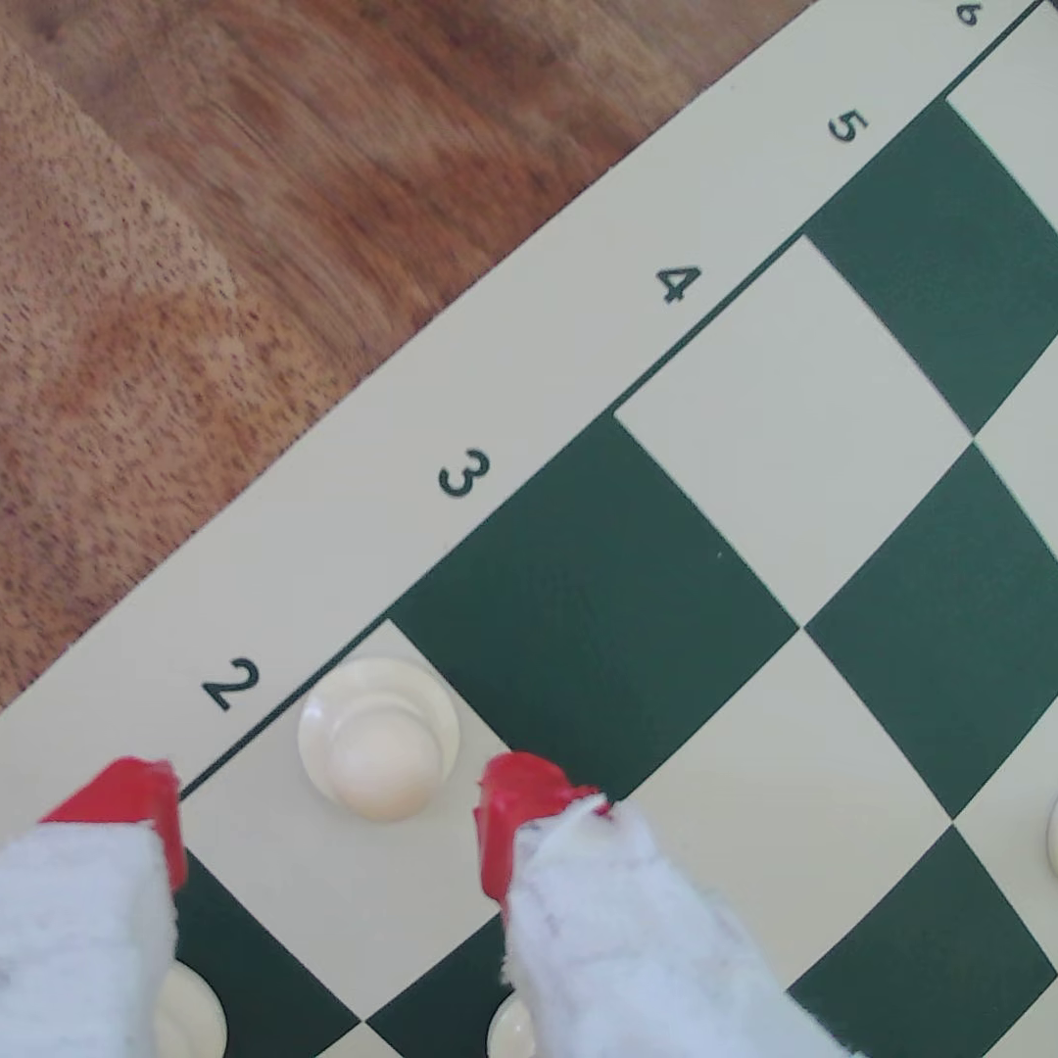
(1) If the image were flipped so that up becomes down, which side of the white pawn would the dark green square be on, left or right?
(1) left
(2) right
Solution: 2
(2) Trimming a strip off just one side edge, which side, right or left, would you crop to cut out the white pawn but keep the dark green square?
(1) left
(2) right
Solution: 1
